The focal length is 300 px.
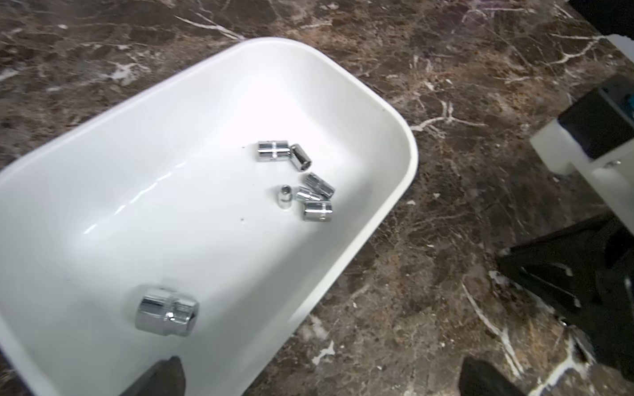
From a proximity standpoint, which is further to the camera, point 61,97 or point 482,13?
point 482,13

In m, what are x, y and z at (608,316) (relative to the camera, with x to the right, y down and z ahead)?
(0.156, 0.059, 0.154)

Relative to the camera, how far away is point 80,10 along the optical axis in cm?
32.2

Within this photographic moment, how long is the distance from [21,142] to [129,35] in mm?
142

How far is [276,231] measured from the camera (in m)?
0.233

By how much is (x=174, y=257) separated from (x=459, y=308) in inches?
8.50

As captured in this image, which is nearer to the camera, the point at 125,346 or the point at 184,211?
the point at 125,346

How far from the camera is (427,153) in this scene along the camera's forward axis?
0.302m

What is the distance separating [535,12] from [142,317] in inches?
26.10

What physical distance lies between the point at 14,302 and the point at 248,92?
19.5 centimetres

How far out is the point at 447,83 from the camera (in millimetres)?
362

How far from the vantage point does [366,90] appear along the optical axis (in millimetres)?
235

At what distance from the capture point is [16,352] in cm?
12.3

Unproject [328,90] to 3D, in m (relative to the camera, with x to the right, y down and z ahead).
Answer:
(0.010, -0.083, 0.249)

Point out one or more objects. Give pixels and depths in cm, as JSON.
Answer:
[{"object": "storage box", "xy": [90, 204], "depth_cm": 20.4}]

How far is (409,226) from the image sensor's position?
259mm

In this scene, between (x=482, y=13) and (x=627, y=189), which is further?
(x=482, y=13)

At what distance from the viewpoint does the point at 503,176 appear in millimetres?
303
